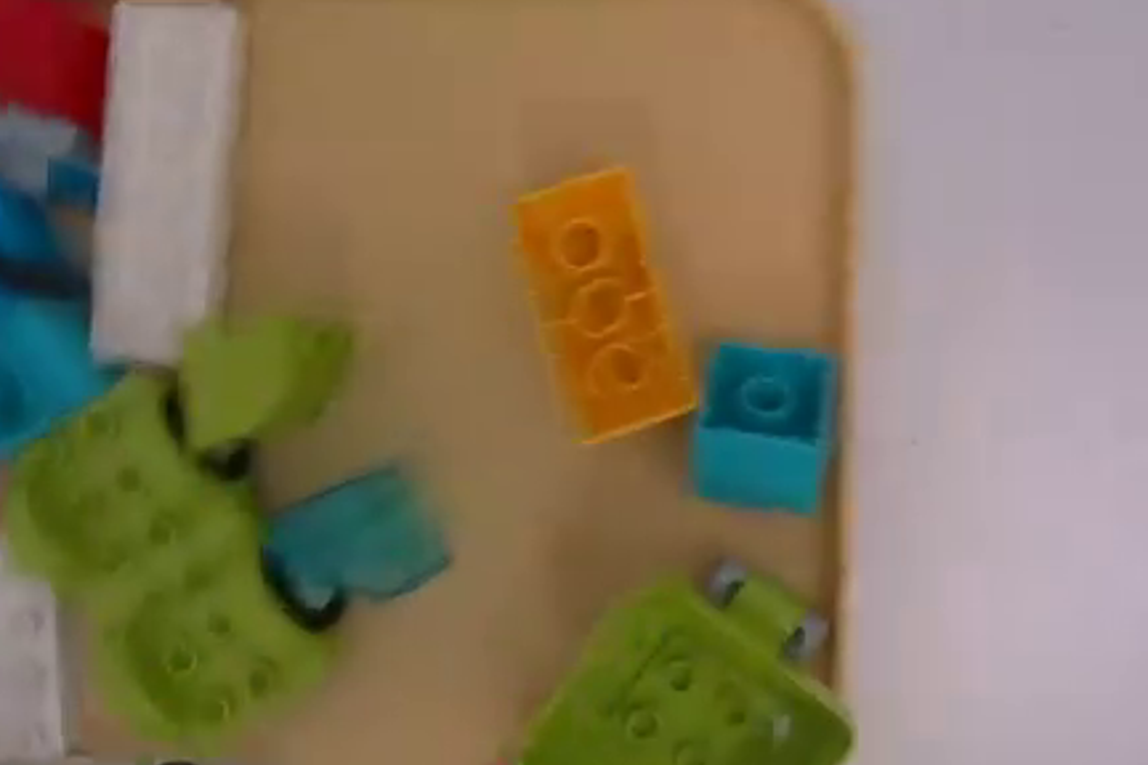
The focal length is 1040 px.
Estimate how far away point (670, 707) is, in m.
0.26
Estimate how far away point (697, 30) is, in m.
0.28
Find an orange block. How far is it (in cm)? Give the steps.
Location: (607, 306)
Edge pixels: (562, 182), (645, 426)
Apparent size = sqrt((645 - 562)^2 + (426 - 182)^2) = 258 px
Actual size: about 6.6 cm
Depth = focal length * actual size / apparent size = 1040 * 6.6 / 258 = 26.6 cm
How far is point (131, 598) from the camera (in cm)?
28.1
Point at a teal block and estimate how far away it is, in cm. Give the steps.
Location: (764, 431)
Edge pixels: (755, 509), (773, 348)
Apparent size = sqrt((773 - 755)^2 + (509 - 348)^2) = 162 px
Actual size: about 4.2 cm
Depth = focal length * actual size / apparent size = 1040 * 4.2 / 162 = 27.0 cm
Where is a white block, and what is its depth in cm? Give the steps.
Location: (160, 171)
Edge pixels: (152, 363), (182, 0)
Apparent size = sqrt((182 - 152)^2 + (363 - 0)^2) = 364 px
Actual size: about 9.6 cm
Depth = focal length * actual size / apparent size = 1040 * 9.6 / 364 = 27.4 cm
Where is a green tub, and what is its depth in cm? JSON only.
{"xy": [686, 753], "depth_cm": 25.8}
